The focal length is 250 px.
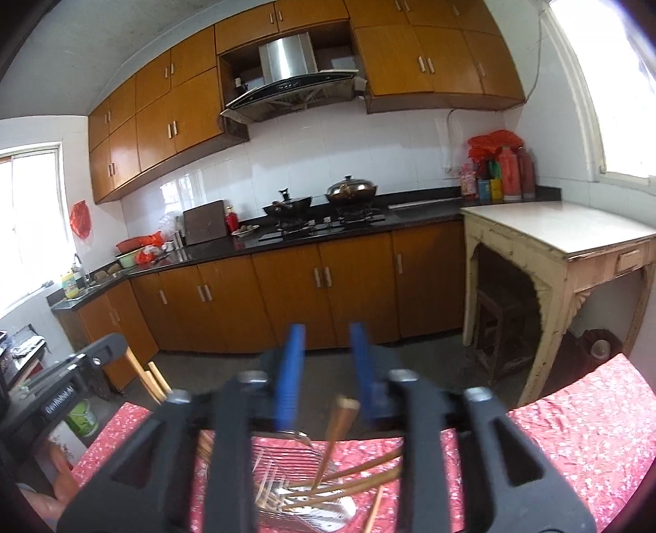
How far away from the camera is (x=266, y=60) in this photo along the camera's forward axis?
116.9 cm

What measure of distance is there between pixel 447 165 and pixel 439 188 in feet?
0.630

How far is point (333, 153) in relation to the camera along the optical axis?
1628 millimetres

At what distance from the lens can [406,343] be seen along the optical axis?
1.444 metres

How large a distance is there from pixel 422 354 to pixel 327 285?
26.61 inches

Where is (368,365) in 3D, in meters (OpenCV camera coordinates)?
(0.015, 0.036, 0.087)

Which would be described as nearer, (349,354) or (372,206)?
(349,354)

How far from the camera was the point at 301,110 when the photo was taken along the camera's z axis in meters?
1.542

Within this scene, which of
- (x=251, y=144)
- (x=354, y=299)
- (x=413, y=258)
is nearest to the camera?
(x=413, y=258)

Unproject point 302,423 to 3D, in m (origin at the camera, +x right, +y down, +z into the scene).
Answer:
(-0.116, 0.729, 1.015)

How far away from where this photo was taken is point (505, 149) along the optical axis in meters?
1.159

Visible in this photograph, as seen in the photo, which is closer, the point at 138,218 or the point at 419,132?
the point at 419,132

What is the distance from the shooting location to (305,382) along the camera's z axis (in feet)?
4.251

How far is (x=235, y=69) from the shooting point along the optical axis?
53.17 inches

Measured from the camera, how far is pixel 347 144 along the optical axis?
1600 millimetres

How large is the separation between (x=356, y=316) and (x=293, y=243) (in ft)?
1.747

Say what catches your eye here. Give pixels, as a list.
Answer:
- wire holder (295, 463)

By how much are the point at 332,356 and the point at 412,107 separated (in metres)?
1.720
